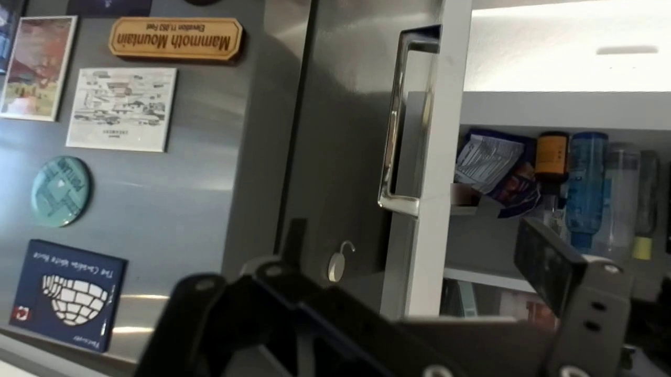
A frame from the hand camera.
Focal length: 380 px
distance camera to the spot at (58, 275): 0.273m
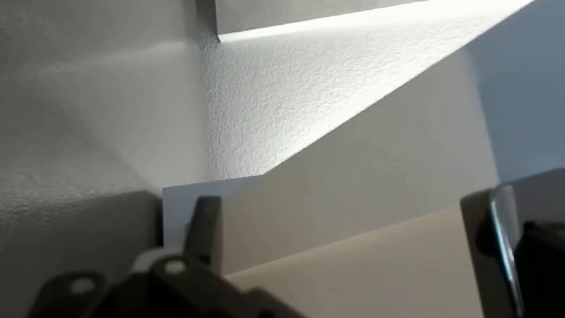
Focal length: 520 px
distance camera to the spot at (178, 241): 0.480m
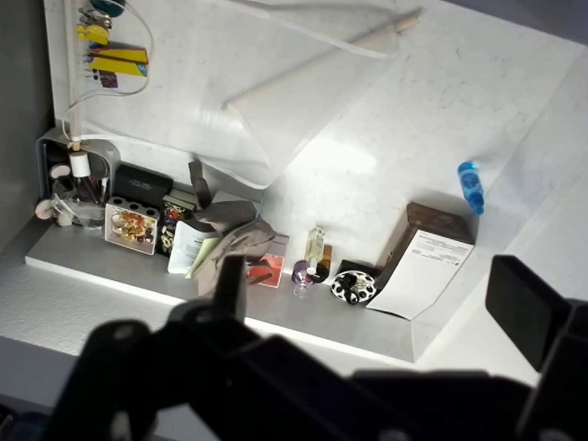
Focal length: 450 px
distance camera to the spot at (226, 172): 0.874m
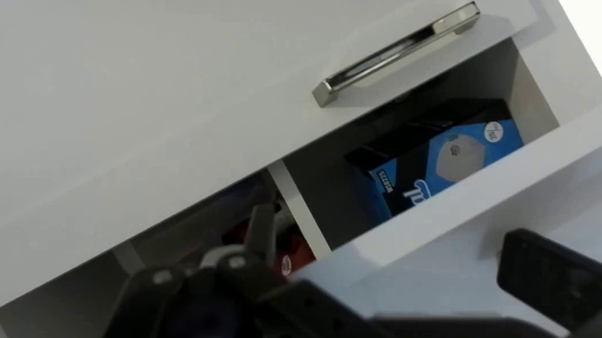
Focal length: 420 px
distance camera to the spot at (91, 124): 0.336m
